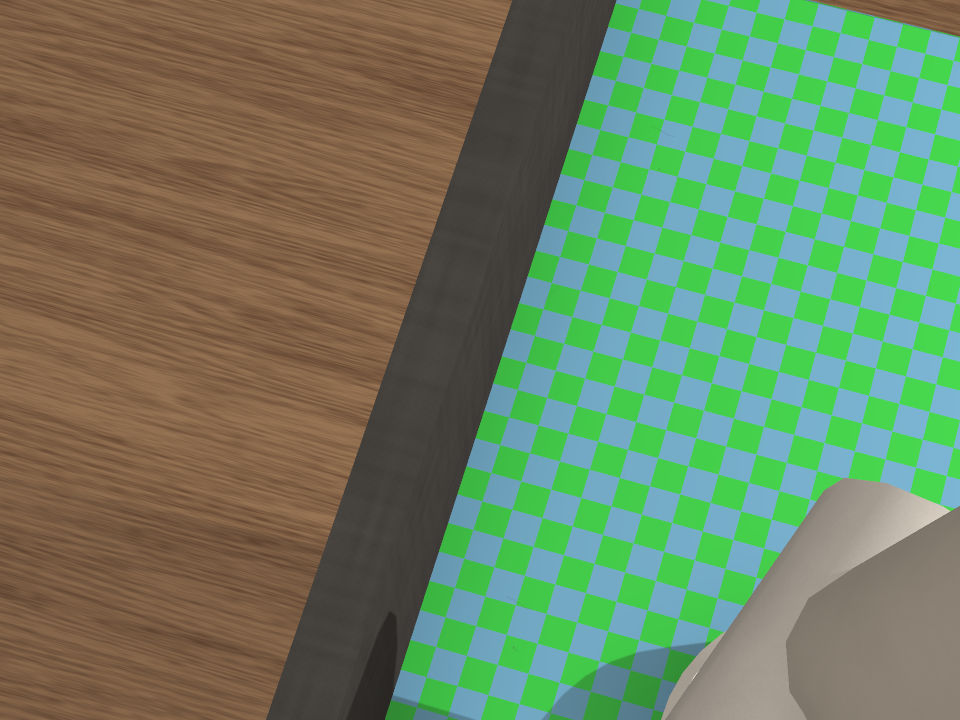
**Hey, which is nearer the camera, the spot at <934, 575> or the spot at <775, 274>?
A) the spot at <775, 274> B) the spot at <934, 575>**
B

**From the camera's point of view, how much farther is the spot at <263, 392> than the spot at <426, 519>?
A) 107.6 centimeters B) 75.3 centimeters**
A

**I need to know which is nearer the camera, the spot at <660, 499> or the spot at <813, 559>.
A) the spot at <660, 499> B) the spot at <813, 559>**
B

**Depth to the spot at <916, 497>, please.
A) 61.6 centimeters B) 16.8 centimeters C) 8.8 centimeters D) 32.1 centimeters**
A

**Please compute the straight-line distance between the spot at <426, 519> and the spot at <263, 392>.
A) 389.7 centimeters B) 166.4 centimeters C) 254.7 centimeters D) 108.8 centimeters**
D

